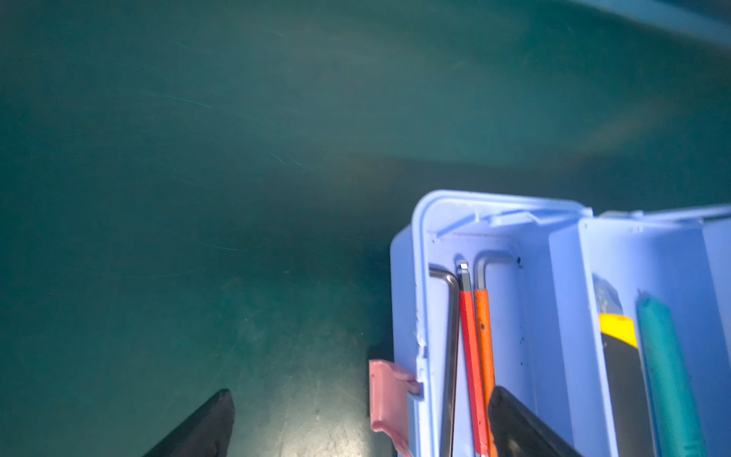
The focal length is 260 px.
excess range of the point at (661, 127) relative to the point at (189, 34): 119 millimetres
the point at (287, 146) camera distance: 219 millimetres
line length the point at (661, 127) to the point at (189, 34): 551 millimetres
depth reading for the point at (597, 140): 304 millimetres
